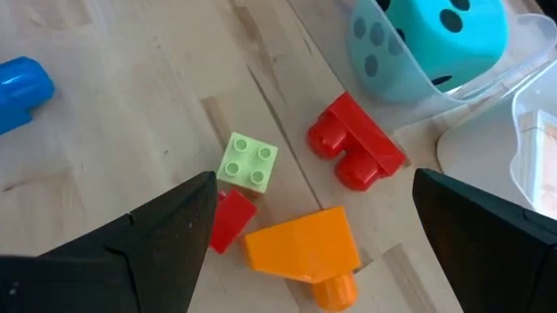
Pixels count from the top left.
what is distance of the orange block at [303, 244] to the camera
18.4 cm
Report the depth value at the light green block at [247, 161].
20.2 cm
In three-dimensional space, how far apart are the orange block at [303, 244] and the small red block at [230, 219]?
4.4 cm
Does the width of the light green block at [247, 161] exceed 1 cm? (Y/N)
Y
